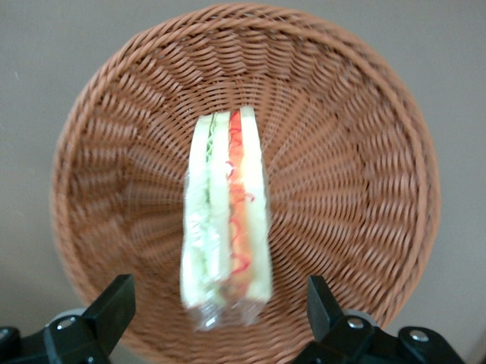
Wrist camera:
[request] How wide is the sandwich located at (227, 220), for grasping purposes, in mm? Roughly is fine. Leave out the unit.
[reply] 53
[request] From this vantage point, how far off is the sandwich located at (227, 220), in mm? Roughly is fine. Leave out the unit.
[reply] 170
